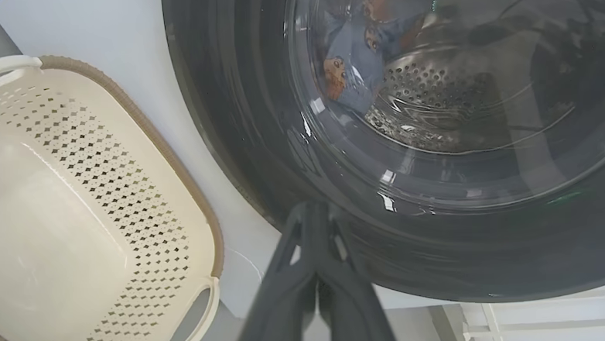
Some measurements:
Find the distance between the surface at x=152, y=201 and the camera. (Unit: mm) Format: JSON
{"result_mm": 462}
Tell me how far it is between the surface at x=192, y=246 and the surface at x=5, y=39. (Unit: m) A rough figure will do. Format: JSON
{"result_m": 0.32}
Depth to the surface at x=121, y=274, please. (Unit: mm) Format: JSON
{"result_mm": 492}
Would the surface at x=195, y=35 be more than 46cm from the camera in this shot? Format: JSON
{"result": false}
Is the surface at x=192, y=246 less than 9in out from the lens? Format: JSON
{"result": false}
